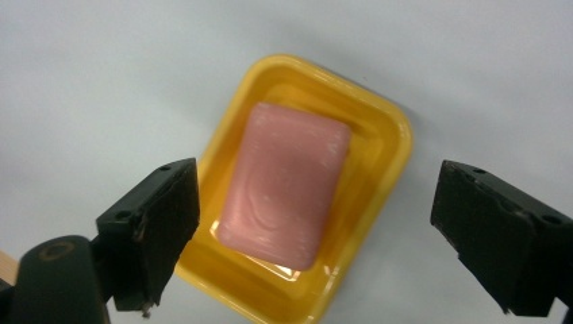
How much is the distance from the yellow soap dish at column 379, row 118 to the point at column 389, row 14?
(A) 12.7cm
(B) 4.7cm
(C) 7.7cm
=> (C)
Give the depth of the yellow soap dish at column 379, row 118 relative to the camera.
(A) 29.6cm
(B) 15.1cm
=> (B)
What distance separates the point at column 510, row 227 from the camera?
(A) 61.5cm
(B) 6.6cm
(C) 13.9cm
(D) 29.2cm
=> (B)
In this image, is the point at column 389, row 14 over 13cm away from the camera?
(A) No
(B) Yes
=> (B)
